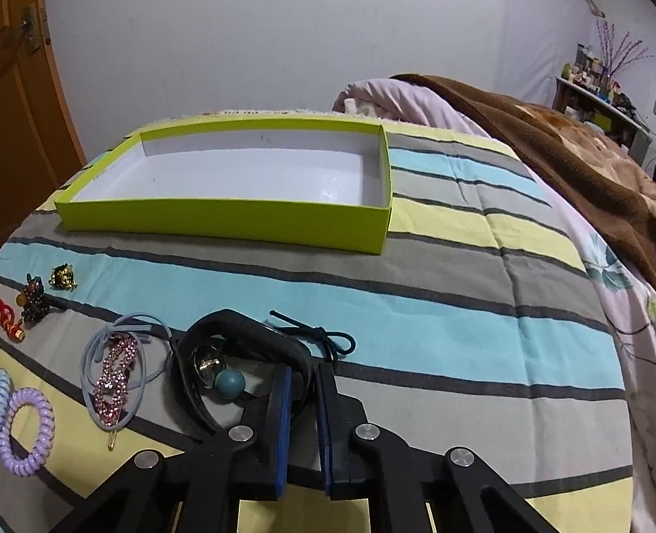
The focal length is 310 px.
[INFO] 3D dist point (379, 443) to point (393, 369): 6.7 cm
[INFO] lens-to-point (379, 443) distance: 6.9 cm
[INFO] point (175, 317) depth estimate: 14.9 cm
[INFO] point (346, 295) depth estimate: 16.4 cm
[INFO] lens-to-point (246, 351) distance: 13.2 cm
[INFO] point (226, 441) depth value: 6.7 cm
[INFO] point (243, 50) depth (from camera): 96.6 cm
